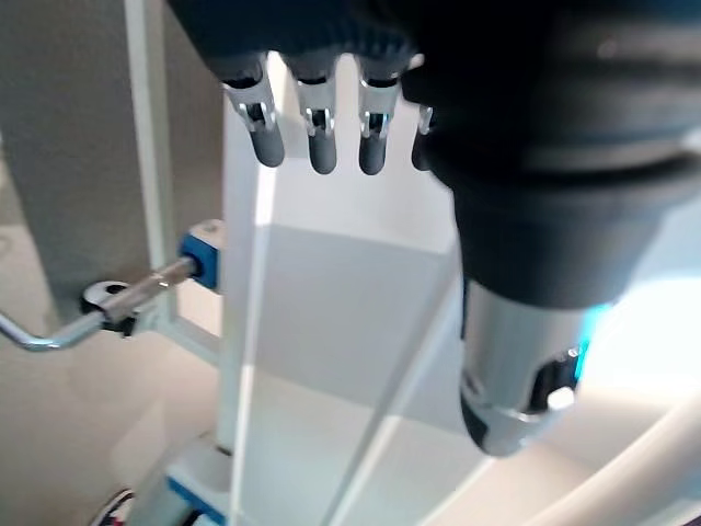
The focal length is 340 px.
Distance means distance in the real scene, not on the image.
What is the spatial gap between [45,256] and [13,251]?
40 mm

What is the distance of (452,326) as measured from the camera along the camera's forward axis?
19.5cm

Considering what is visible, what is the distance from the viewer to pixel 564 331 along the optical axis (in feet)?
0.209

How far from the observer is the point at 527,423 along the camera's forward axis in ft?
0.265

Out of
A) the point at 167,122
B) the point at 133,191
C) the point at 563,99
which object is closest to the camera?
the point at 563,99

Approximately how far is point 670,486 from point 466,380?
0.188m

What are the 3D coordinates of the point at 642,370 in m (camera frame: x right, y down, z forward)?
(0.170, 0.054, 0.204)

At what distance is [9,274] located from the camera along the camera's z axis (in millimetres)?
471

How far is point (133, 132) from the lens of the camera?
539 mm

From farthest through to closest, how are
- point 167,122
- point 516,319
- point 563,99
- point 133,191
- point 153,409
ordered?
point 153,409
point 133,191
point 167,122
point 516,319
point 563,99

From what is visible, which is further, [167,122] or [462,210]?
[167,122]

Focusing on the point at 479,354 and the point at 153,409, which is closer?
the point at 479,354

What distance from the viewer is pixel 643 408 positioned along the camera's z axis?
213 millimetres

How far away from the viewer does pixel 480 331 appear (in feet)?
0.241

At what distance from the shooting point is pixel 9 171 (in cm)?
42.4

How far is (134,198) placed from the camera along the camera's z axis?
0.587 metres

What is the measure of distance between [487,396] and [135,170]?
2.185ft

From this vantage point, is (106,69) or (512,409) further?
(106,69)

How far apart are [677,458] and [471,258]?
210mm

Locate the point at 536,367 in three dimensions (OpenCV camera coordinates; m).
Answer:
(0.037, 0.018, 0.070)

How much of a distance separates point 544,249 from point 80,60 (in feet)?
2.039

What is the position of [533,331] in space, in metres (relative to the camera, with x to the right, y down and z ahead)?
(0.033, 0.010, 0.065)

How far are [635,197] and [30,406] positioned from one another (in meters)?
0.834
